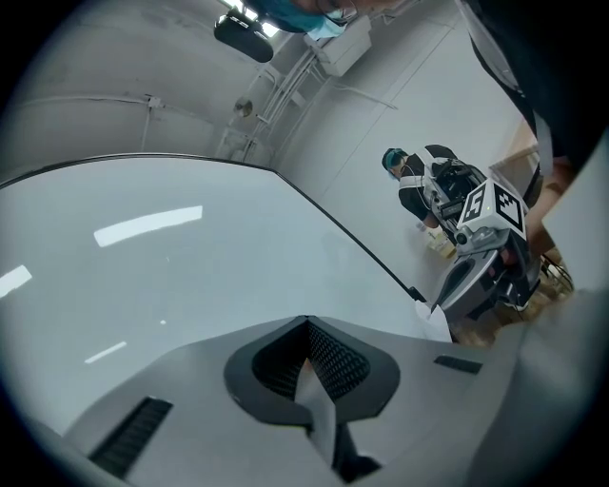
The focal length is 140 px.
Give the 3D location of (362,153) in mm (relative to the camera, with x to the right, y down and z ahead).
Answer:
(726, -1136, 1561)

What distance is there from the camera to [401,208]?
1482 millimetres

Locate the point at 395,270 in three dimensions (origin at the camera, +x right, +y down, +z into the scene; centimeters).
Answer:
(117.3, 34.8, 165.5)

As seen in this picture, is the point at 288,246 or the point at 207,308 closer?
the point at 207,308

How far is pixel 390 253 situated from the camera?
1652 mm

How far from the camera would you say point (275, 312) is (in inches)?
5.42

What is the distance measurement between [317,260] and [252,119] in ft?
6.425

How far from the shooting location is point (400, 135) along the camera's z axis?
4.169 ft

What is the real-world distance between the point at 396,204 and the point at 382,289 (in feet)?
5.337

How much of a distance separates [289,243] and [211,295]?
142mm

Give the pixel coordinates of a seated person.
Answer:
(419, 181)

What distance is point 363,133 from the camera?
4.868ft

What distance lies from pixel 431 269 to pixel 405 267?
32.7 centimetres

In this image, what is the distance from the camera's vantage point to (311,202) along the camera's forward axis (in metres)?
0.470

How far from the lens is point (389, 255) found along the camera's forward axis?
1663 millimetres

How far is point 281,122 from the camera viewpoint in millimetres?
1640

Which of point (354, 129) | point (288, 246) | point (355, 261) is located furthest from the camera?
point (354, 129)

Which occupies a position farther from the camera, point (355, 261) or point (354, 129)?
point (354, 129)
